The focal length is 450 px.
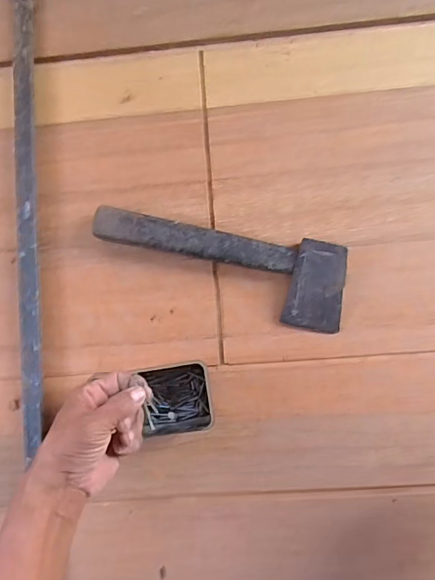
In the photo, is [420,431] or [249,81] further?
[249,81]

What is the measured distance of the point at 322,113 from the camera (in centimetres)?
59.1

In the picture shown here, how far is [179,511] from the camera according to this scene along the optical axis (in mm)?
547

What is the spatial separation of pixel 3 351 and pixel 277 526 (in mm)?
412

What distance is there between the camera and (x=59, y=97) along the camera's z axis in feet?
2.010

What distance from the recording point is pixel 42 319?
59.3cm

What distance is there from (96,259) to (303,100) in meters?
0.349

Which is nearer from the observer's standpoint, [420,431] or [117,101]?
[420,431]

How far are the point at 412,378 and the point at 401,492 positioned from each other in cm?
13.5

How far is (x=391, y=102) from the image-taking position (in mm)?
582

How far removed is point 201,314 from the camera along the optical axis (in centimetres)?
58.0

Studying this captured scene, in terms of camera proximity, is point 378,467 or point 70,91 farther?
point 70,91

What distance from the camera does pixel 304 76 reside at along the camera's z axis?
0.595 m

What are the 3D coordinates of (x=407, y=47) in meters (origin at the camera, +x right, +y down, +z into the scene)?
(0.248, -0.317, 0.584)

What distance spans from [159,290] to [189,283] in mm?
40

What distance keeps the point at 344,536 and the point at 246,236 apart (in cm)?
37.9

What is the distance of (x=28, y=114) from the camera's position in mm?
609

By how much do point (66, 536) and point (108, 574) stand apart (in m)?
0.199

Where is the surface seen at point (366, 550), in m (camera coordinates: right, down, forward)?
(0.176, 0.308, 0.528)

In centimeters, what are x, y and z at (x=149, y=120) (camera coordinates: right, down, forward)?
(-9.3, -23.3, 61.2)

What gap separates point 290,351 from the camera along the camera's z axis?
0.565 metres
